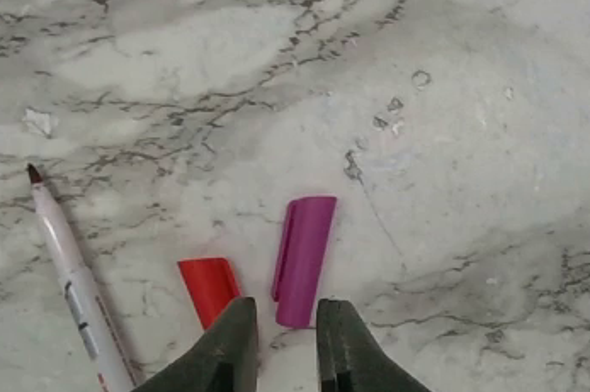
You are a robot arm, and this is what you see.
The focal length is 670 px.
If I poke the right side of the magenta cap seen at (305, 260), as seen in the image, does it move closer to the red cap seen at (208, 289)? Yes
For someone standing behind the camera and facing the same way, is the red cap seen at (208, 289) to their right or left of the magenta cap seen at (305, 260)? Left
